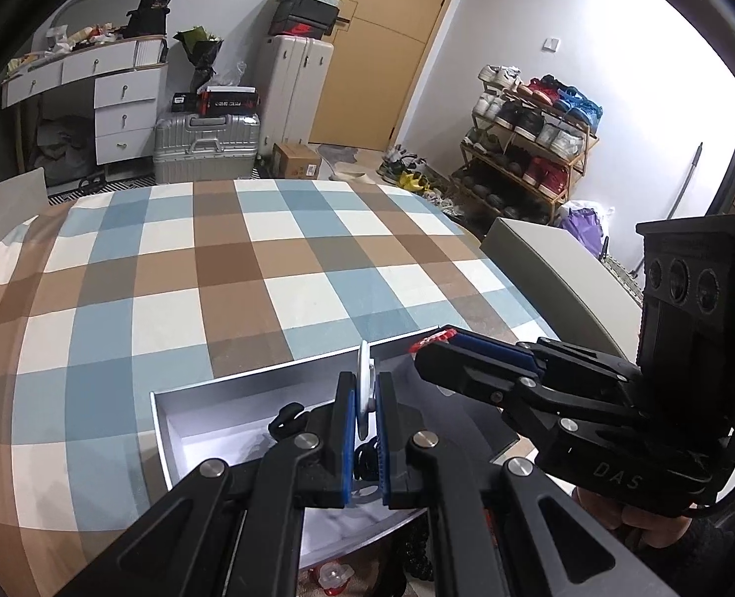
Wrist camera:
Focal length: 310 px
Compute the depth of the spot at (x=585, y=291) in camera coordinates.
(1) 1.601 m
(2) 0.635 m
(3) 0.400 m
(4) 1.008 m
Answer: (3) 0.400 m
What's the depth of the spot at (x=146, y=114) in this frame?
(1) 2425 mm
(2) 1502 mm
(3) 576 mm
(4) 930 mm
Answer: (4) 930 mm
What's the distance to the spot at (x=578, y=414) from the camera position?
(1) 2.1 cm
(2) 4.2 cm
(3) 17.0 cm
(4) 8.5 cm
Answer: (4) 8.5 cm
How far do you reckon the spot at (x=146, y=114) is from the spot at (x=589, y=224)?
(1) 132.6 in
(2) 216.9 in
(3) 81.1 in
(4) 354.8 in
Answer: (3) 81.1 in
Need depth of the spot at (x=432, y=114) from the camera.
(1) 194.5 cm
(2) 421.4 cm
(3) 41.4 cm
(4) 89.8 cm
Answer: (1) 194.5 cm
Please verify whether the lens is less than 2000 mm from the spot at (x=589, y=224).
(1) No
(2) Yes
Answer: (2) Yes
